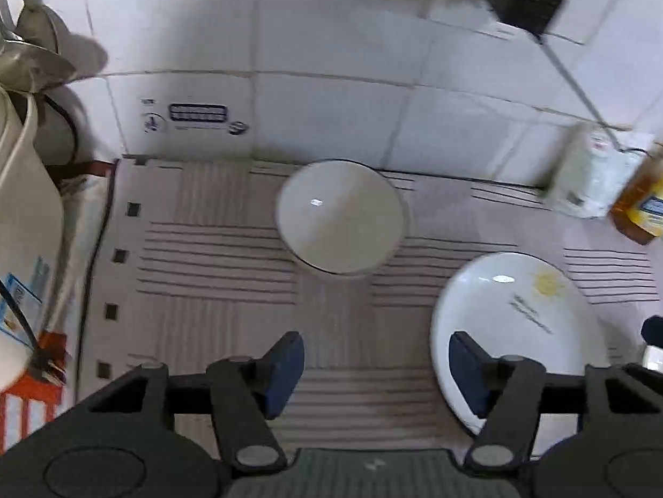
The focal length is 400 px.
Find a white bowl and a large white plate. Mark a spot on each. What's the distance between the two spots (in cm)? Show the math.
White bowl: pixel (339, 214), depth ≈ 39.0 cm
Large white plate: pixel (515, 304), depth ≈ 39.2 cm
Gap across the image ≈ 20.2 cm
Depth gap = 39.2 − 39.0 = 0.2 cm
Total distance = √(gap across the image² + depth gap²) = √(20.2² + 0.2²) = 20.2 cm
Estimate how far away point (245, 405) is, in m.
0.076
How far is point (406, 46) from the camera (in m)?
0.321
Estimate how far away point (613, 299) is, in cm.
45.4
